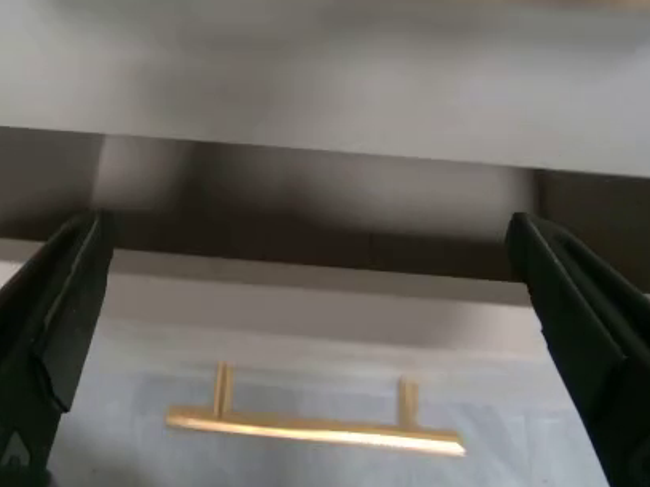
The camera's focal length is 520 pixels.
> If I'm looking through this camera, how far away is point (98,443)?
61.0 centimeters
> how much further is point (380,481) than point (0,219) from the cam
34.9 centimeters
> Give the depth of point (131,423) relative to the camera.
61.9 centimeters
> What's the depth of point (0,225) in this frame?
27.6 centimeters
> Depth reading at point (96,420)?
61.7 centimeters
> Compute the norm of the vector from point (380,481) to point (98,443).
34.2 centimeters
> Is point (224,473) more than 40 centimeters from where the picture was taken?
yes
